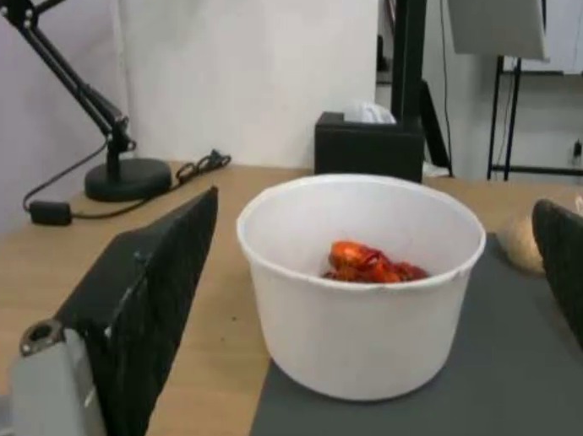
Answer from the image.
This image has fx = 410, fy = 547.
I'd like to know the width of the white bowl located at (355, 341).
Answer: The white bowl located at (355, 341) measures 18.6 cm across.
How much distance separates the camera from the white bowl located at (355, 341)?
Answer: From the viewpoint of this photo, the white bowl located at (355, 341) is 31.0 cm away.
